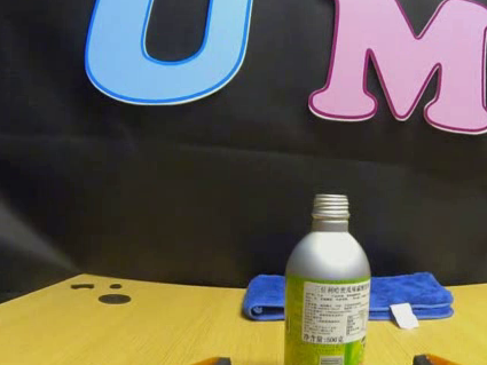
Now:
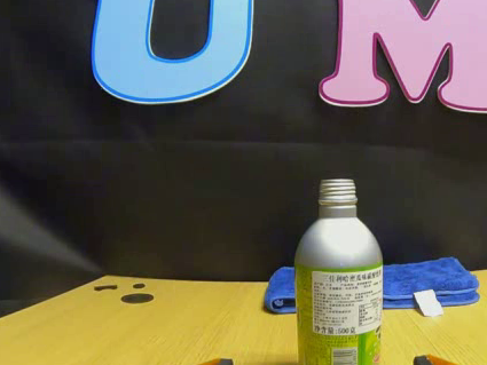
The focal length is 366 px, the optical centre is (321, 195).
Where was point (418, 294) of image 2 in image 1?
[395, 307]
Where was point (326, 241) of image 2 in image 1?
moved
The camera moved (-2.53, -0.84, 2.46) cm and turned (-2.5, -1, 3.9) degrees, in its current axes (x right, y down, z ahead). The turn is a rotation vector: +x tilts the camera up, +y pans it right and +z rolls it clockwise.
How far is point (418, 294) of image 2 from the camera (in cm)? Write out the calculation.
In image 1: (395, 307)
Lens distortion: too large to triangulate
Depth ≈ 50.4 cm
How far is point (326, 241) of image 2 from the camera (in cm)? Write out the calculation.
In image 1: it moved, so can't triangulate
Depth ≈ 23.6 cm
